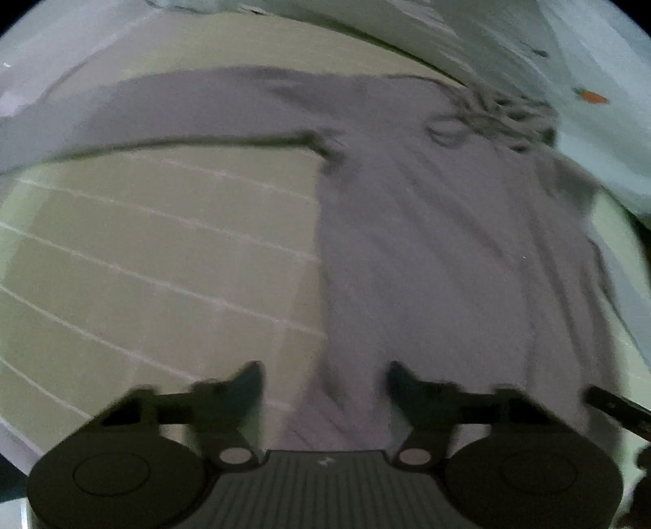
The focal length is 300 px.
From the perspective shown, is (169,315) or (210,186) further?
(210,186)

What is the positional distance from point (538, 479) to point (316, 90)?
0.33 metres

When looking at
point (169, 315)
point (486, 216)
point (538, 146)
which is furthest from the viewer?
point (538, 146)

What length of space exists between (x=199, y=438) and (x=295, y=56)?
40.5 centimetres

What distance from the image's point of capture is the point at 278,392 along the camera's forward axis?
0.521 ft

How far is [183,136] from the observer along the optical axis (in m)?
0.21

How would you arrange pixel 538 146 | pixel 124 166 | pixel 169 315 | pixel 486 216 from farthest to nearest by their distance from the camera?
pixel 538 146 → pixel 486 216 → pixel 124 166 → pixel 169 315

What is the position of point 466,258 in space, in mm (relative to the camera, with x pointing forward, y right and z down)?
(210, 110, -25)

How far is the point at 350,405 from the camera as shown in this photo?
0.518 ft

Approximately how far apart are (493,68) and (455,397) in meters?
0.51

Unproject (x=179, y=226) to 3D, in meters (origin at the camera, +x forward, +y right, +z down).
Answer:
(0.182, -0.096, -0.044)

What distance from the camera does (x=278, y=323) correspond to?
173 mm

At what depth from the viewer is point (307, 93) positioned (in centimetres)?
25.1

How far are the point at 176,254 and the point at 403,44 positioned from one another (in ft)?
1.55

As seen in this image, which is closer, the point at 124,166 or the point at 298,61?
the point at 124,166

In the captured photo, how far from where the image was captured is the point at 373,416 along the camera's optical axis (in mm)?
157

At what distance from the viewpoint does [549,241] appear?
0.818ft

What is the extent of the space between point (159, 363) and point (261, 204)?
126 millimetres

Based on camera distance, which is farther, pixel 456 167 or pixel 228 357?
pixel 456 167

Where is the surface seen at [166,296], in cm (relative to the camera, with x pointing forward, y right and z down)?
(16.2, -9.3, 0.3)

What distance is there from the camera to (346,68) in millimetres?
304

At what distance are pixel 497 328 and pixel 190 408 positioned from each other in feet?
0.67

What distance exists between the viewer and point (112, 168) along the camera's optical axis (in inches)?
7.34
